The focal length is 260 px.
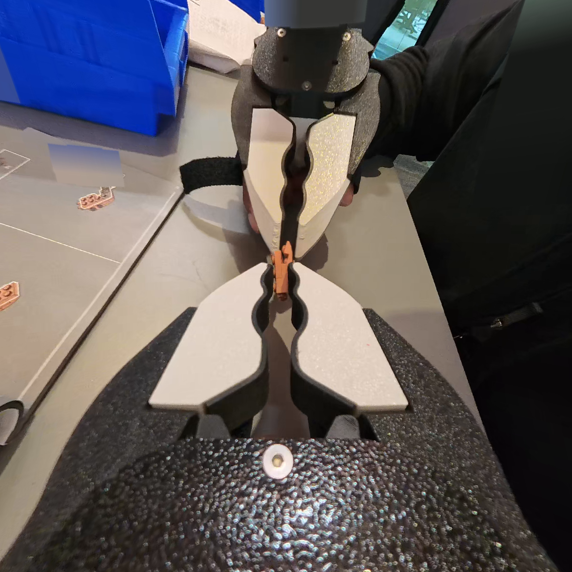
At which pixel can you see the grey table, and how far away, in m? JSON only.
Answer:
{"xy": [356, 246], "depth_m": 0.263}

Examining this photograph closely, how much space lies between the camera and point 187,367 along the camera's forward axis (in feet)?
0.234

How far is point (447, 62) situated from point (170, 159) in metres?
0.322

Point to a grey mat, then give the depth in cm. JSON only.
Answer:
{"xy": [59, 246], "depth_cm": 16.1}

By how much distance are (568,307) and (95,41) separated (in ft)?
1.212

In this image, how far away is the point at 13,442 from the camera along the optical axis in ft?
0.368

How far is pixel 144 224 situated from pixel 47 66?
142 millimetres

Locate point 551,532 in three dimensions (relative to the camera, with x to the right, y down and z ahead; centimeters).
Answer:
(15.7, 14.6, 15.3)

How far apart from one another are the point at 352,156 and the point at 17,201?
0.221 meters

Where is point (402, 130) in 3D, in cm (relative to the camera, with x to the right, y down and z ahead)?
(14.8, -19.8, 33.0)

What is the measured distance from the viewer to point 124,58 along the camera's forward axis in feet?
0.630

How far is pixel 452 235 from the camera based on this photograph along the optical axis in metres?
0.265

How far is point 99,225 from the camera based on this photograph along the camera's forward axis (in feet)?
0.586

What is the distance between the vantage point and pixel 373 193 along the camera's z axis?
1.080ft

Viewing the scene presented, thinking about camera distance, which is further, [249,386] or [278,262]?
[278,262]

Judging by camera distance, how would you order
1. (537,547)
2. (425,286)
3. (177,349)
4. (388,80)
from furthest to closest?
(388,80) > (425,286) > (177,349) > (537,547)

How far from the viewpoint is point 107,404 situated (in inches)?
2.42

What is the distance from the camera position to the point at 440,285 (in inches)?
10.62

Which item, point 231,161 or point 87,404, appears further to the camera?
point 231,161
